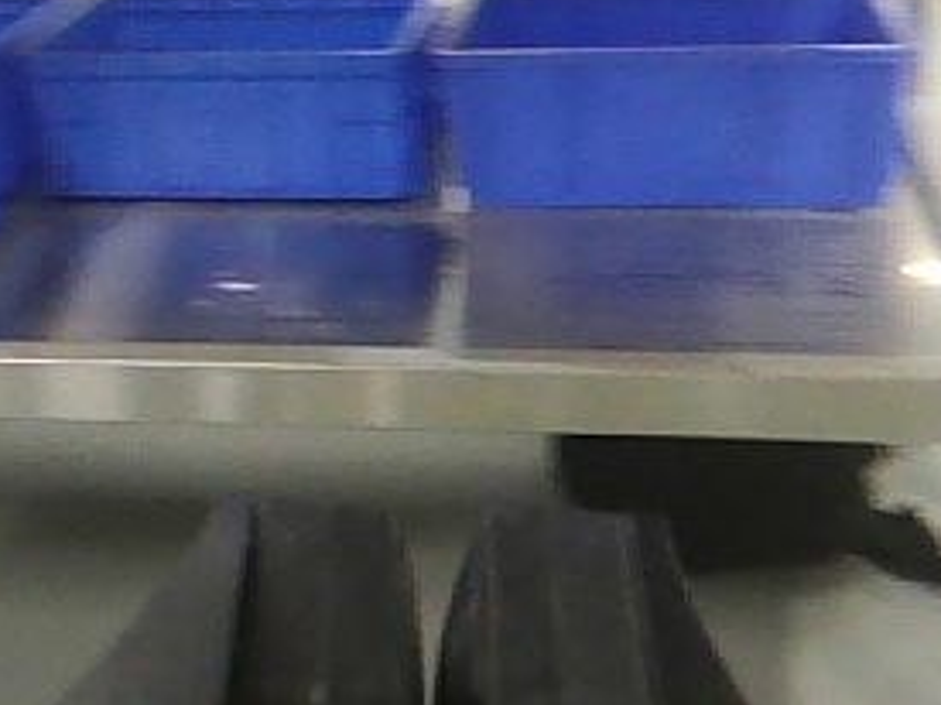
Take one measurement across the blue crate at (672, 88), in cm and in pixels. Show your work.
True size ≈ 39.1 cm
Opposite edges: (443, 88), (898, 88)
Size in the image = 898 − 443 = 455 px
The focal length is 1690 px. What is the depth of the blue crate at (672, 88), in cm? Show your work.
Distance = focal length × true size ÷ size in the image = 1690 × 39.1 ÷ 455 = 145.2 cm
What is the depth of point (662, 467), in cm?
185.1
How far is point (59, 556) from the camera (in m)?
1.993
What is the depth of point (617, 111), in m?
1.467
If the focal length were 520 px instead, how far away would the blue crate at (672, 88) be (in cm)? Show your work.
Distance = focal length × true size ÷ size in the image = 520 × 39.1 ÷ 455 = 44.7 cm
